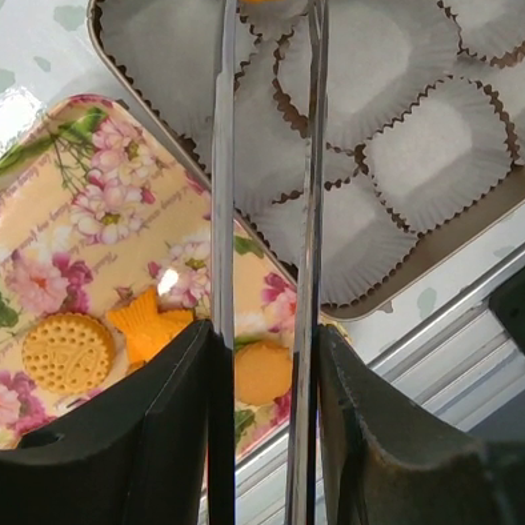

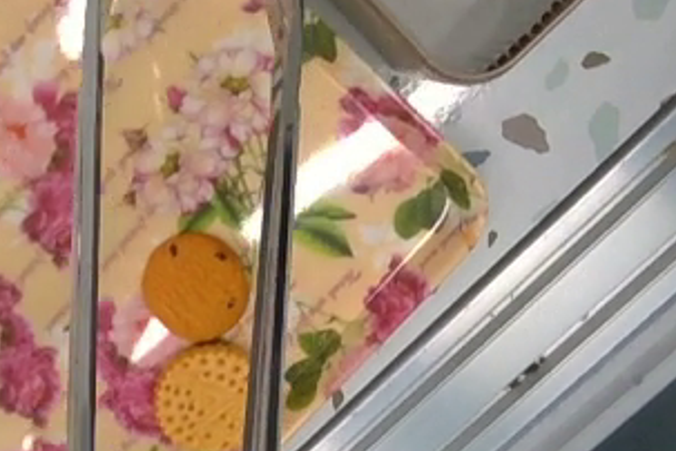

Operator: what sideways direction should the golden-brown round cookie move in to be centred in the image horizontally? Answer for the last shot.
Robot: right
